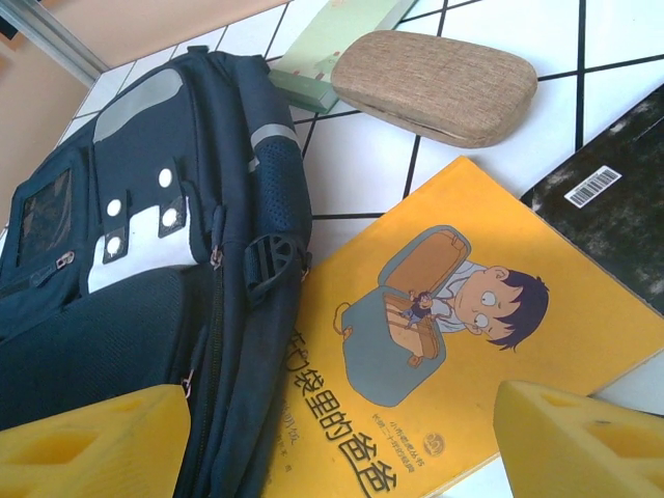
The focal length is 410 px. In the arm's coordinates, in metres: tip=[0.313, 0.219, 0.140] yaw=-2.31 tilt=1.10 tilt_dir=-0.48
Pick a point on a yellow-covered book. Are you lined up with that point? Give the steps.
Yellow-covered book: at (458, 296)
Going straight down, the gripper lands at: (458, 456)
Offset right in the picture: about 0.012 m
Offset up in the picture: about 0.074 m
Picture right, in the arm's axes = (cos(yaw), sin(yaw)) = (cos(-2.31), sin(-2.31)) = (-0.674, -0.739)
Picture up, in the arm's axes = (-sin(yaw), cos(yaw)) = (0.739, -0.674)
Move = offset right * picture right + offset up * picture up = 0.012 * (-0.674, -0.739) + 0.074 * (0.739, -0.674) = (0.047, -0.059) m
Target = tip + move = (0.313, 0.219) + (0.047, -0.059) = (0.360, 0.160) m
Distance to move = sqrt(0.047^2 + (-0.059)^2) = 0.075 m
Lined up (within 0.02 m)? 0.075 >= 0.02, so no
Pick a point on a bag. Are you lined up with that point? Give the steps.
Bag: at (156, 259)
Going straight down, the gripper lands at: (458, 456)
Offset right in the picture: about -0.178 m
Offset up in the picture: about 0.131 m
Picture right, in the arm's axes = (cos(yaw), sin(yaw)) = (cos(-2.31), sin(-2.31)) = (-0.674, -0.739)
Picture up, in the arm's axes = (-sin(yaw), cos(yaw)) = (0.739, -0.674)
Move = offset right * picture right + offset up * picture up = -0.178 * (-0.674, -0.739) + 0.131 * (0.739, -0.674) = (0.217, 0.043) m
Target = tip + move = (0.313, 0.219) + (0.217, 0.043) = (0.530, 0.262) m
Distance to move = sqrt(0.217^2 + 0.043^2) = 0.221 m
Lined up (within 0.02 m)? 0.221 >= 0.02, so no
